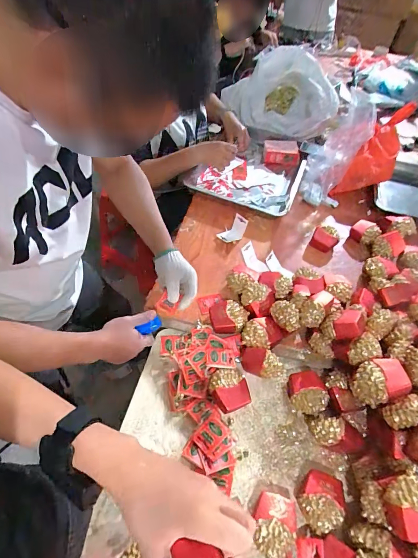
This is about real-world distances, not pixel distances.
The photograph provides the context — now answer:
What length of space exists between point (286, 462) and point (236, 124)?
41.75 inches

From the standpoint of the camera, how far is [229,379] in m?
0.64

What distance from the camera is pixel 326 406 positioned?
2.092 feet

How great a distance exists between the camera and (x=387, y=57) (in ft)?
7.14

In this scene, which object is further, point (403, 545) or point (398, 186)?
point (398, 186)

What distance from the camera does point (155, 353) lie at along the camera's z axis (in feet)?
2.29

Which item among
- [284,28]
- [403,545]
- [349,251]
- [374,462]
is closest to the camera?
[403,545]

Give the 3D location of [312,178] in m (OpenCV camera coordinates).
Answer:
(0.342, -0.335, 1.102)

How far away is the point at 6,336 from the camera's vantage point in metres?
0.49

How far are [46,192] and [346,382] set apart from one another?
25.38 inches

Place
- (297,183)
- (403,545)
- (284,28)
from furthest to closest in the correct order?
(284,28) > (297,183) > (403,545)

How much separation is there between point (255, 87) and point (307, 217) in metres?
0.64

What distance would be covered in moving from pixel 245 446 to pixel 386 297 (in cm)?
47.2

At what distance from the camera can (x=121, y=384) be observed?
4.421 feet

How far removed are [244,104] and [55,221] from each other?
3.596 ft

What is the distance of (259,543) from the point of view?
1.655 ft

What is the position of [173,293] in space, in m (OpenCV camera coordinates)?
(-0.079, 0.032, 0.736)

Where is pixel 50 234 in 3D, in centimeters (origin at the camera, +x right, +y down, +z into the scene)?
(-25.6, -7.2, 53.5)

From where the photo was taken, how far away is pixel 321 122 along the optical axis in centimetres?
128.0

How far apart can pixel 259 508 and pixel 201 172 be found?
2.966 ft

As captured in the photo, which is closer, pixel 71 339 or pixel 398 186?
pixel 71 339

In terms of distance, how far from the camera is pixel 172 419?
2.062ft

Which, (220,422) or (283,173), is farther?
(283,173)
